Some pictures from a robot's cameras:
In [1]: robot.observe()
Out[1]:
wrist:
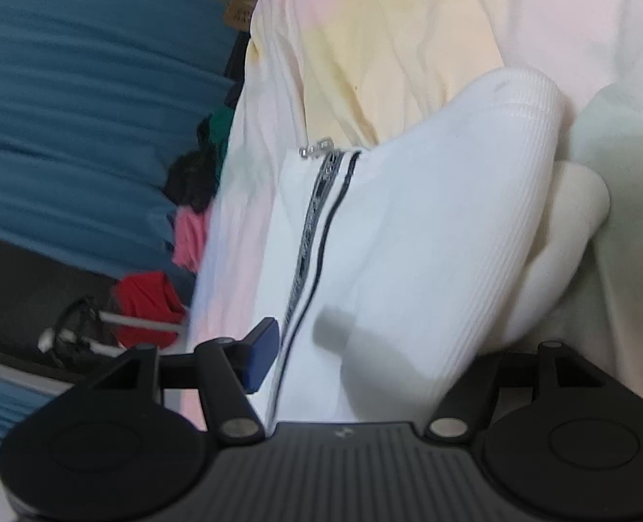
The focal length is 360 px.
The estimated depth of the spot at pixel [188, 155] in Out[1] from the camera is one hundred twenty centimetres.
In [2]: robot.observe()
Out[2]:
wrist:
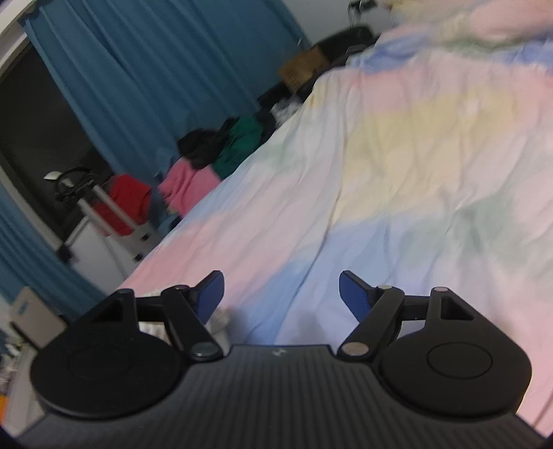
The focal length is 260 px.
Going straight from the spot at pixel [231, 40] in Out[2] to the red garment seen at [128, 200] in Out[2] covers one hundred fourteen centimetres.
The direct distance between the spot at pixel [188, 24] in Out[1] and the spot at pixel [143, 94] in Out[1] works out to thirty-five centimetres.
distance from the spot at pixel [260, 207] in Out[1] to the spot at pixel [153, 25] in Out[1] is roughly one hundred thirty-seven centimetres
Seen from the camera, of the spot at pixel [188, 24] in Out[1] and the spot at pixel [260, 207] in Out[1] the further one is the spot at pixel [188, 24] in Out[1].
